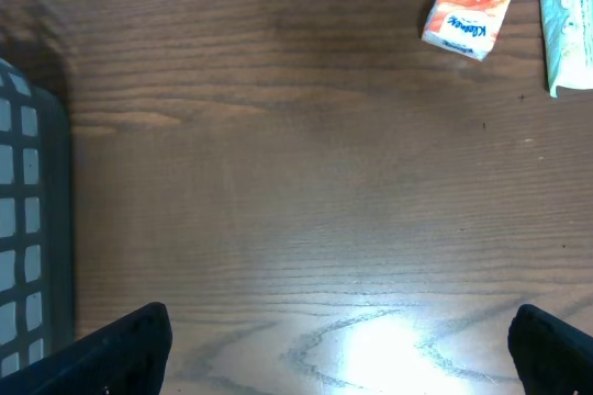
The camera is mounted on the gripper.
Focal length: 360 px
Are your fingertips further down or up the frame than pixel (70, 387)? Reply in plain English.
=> The fingertips are further up in the frame.
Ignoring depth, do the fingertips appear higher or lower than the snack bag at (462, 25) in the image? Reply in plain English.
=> The fingertips are lower in the image.
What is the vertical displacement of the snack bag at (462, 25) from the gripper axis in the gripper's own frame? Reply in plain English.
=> About 2.8 inches up.
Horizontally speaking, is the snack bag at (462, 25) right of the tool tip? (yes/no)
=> Yes.
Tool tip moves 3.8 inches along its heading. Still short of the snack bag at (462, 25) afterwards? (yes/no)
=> Yes.
